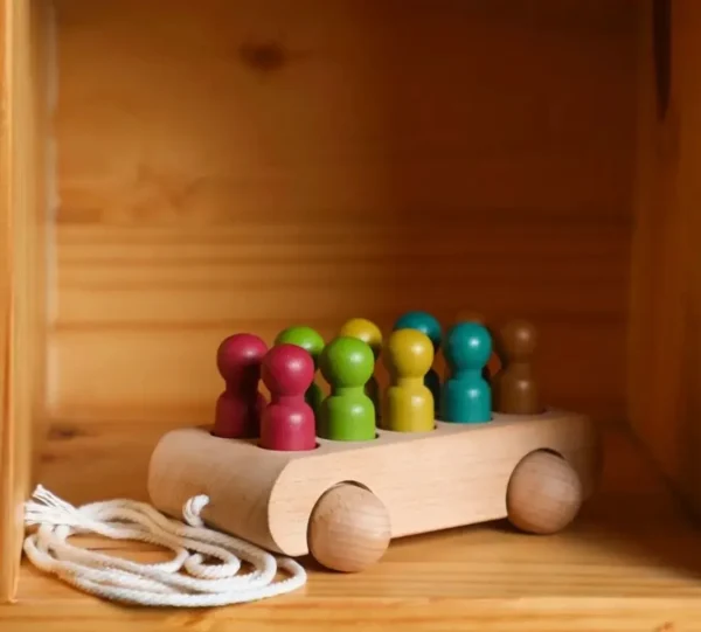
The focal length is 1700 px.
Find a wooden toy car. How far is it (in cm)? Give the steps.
Location: (383, 484)
Edges: (152, 498), (597, 470)
Apparent size = sqrt((597 - 152)^2 + (498 - 470)^2) = 446 px
True size: about 19.5 cm
Distance from the camera = focal length * true size / apparent size = 1700 * 19.5 / 446 = 74.3 cm
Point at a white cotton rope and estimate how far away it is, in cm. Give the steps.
Location: (159, 574)
Edges: (26, 525), (304, 583)
Apparent size = sqrt((304 - 26)^2 + (583 - 525)^2) = 284 px
True size: about 11.8 cm
Distance from the camera = focal length * true size / apparent size = 1700 * 11.8 / 284 = 70.6 cm
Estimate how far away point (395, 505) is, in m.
0.74
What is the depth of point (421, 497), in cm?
74.7
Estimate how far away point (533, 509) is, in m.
0.77
